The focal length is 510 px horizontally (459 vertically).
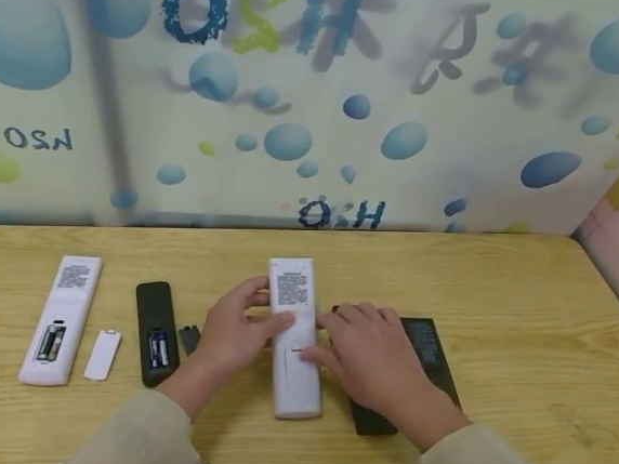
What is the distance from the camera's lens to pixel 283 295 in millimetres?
554

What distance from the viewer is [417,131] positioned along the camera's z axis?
0.648m

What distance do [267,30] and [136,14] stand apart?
13.1 cm

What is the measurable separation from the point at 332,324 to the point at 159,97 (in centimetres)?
33.7

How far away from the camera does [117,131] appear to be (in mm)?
573

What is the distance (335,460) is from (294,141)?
39.1 centimetres

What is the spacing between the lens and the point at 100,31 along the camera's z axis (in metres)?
0.472

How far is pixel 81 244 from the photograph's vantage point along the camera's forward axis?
2.116ft

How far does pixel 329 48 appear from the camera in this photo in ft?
1.773

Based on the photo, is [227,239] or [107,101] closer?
[107,101]

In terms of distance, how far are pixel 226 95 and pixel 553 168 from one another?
0.406 m

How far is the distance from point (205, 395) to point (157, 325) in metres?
0.153

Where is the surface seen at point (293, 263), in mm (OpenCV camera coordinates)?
(-18, 38, 567)

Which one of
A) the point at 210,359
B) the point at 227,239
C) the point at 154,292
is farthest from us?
the point at 227,239

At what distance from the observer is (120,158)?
60.2 cm

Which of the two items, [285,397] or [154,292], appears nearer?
[285,397]

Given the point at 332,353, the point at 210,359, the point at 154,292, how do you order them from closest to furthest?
the point at 210,359 < the point at 332,353 < the point at 154,292

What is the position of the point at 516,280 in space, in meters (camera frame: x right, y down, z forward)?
(0.271, 0.070, 0.725)

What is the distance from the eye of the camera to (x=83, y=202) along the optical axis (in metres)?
0.646

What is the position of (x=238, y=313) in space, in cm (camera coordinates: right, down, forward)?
(-7.0, 8.9, 50.4)

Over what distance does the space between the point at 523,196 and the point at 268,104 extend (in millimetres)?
382

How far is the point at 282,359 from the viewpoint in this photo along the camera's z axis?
21.14 inches
